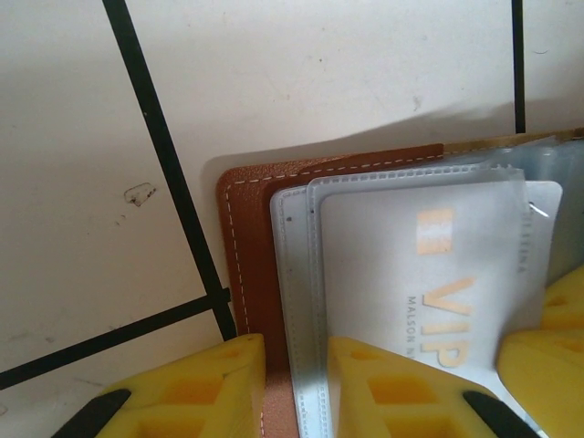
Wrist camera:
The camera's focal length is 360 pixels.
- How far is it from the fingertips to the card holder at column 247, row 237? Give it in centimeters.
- 3.4 cm
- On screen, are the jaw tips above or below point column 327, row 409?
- above
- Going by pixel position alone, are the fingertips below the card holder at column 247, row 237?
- yes
